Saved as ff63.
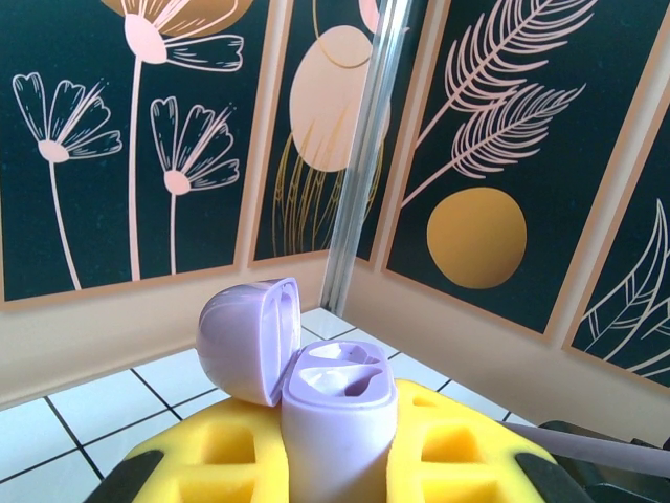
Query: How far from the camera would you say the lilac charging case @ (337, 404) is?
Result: About 0.065 m.
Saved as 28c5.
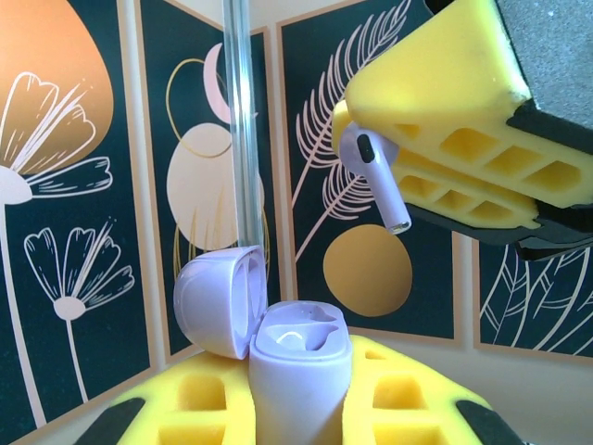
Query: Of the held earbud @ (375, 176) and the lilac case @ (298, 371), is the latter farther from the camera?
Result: No.
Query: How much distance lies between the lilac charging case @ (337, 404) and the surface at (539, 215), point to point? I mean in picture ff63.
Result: About 0.679 m.
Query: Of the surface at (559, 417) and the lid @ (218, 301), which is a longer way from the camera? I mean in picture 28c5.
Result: The surface at (559, 417).
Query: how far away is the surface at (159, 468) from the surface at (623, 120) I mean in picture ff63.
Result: About 0.704 m.
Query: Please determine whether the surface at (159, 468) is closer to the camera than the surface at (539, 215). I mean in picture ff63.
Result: Yes.
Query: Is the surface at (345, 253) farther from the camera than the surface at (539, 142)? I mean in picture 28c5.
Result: Yes.
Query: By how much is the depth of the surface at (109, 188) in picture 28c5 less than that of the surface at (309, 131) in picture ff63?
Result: 0.183 m.
